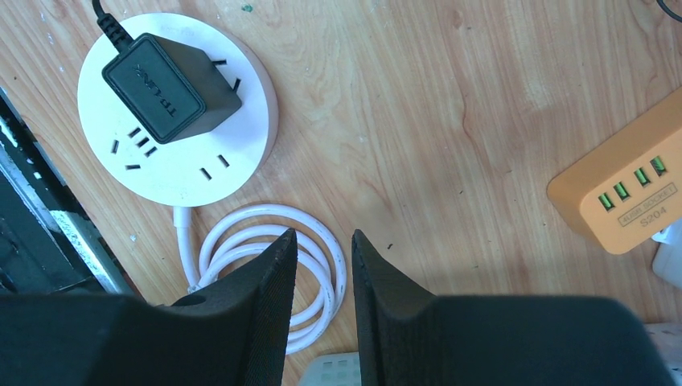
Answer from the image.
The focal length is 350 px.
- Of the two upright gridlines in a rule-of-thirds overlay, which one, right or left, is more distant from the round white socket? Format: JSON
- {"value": "right"}
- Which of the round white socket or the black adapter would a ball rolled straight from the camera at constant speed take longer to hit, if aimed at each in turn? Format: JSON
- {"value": "the round white socket"}
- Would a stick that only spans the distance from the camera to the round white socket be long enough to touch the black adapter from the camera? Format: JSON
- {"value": "yes"}
